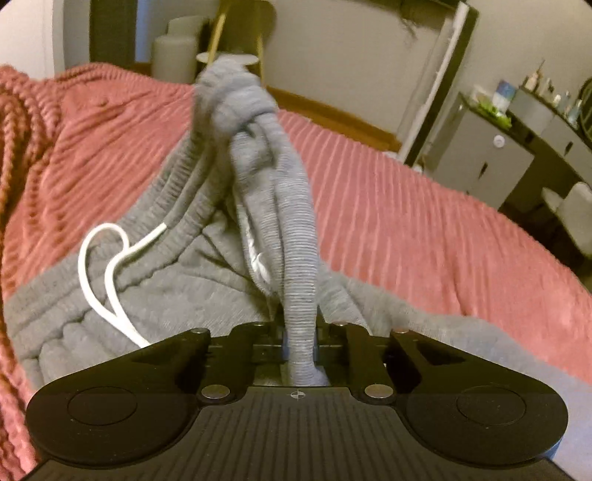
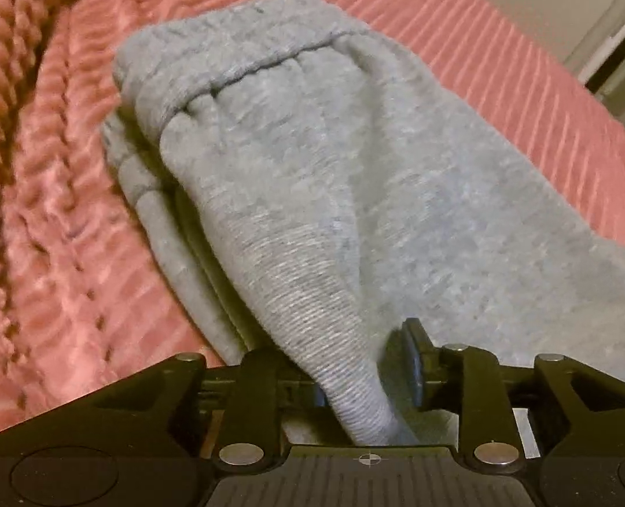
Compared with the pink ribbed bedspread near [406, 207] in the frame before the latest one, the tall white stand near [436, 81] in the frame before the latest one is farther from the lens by twenty-eight inches.
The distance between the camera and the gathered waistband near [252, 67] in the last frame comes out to seven inches.
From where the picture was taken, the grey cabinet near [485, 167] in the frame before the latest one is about forty inches away.
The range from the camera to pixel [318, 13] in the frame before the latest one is forty-seven inches.
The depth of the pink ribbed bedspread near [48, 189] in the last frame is seven inches.
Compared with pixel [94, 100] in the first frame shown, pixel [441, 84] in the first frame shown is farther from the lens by twenty-seven inches.
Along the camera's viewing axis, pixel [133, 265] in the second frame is seven inches out.
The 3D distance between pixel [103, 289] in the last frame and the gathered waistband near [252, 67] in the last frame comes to four inches.
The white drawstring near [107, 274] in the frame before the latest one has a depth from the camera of six inches.
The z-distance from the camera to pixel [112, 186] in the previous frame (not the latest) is nine inches.
